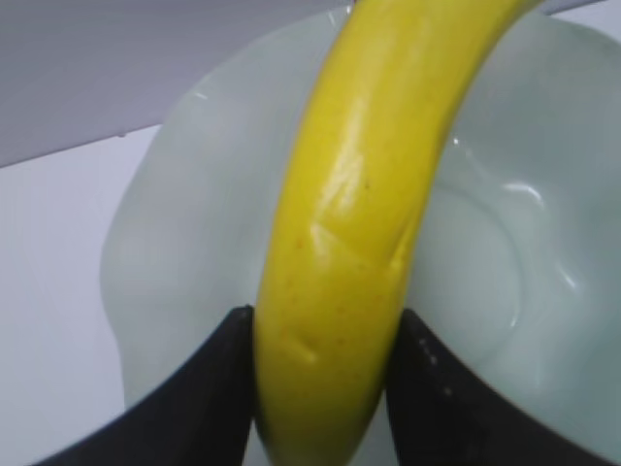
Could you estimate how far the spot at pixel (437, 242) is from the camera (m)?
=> around 0.197 m
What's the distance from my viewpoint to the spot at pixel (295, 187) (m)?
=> around 0.095 m
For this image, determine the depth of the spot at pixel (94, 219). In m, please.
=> around 0.237 m
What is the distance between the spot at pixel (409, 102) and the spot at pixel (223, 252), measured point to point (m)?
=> around 0.144 m
